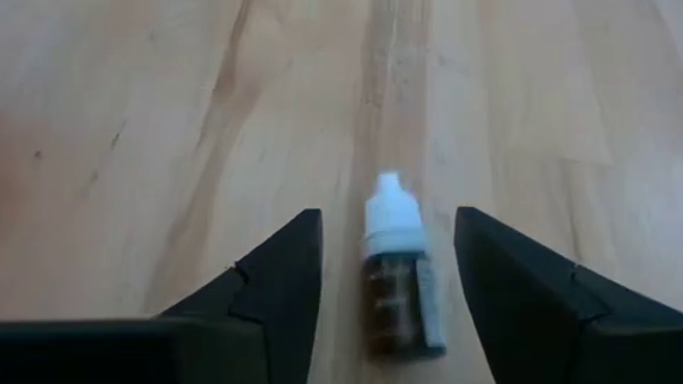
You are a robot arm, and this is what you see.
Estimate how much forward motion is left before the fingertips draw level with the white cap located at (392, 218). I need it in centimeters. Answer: 0.7 cm
